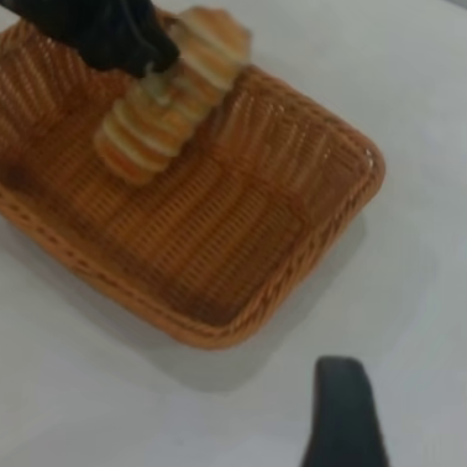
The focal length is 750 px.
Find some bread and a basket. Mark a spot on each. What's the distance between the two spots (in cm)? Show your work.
Bread: at (145, 130), depth ~ 56.9 cm
Basket: at (200, 250), depth ~ 57.4 cm
Gap across the image ~ 10.0 cm
Depth gap = 57.4 - 56.9 = 0.5 cm
Total distance = sqrt(gap across the image**2 + depth gap**2) = sqrt(10.0**2 + 0.5**2) = 10.0 cm
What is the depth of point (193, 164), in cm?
61.3
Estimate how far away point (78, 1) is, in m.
0.446
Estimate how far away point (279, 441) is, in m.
0.520
